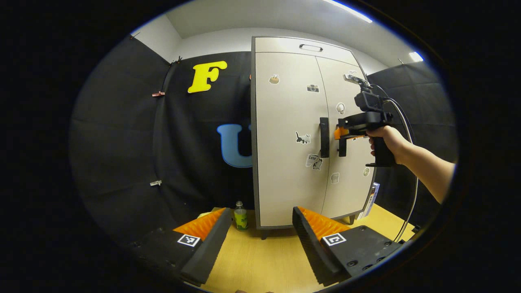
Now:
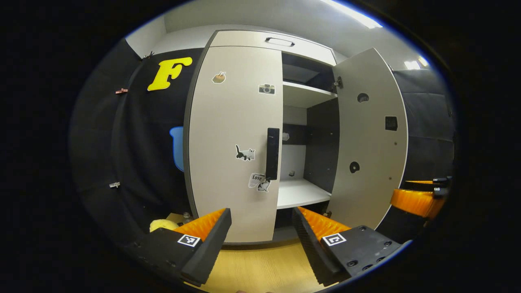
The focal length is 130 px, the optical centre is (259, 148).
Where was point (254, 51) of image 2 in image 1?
[294, 56]
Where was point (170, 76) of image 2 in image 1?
[209, 79]
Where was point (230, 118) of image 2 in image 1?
[289, 112]
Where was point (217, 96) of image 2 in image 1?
[275, 94]
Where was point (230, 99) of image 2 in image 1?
[287, 97]
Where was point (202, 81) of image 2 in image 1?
[260, 83]
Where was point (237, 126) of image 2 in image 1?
[296, 118]
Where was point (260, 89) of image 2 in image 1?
[308, 89]
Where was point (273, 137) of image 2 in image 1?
[324, 125]
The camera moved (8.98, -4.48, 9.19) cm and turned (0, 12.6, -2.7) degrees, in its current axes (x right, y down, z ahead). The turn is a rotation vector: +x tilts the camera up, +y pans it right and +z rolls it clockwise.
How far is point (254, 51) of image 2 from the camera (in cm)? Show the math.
Same point in image 1: (294, 56)
Lens distortion: too large to triangulate
Depth by eye ≈ 31.7 cm
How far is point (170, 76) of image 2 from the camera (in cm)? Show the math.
Same point in image 1: (209, 79)
Lens distortion: too large to triangulate
Depth by eye ≈ 57.2 cm
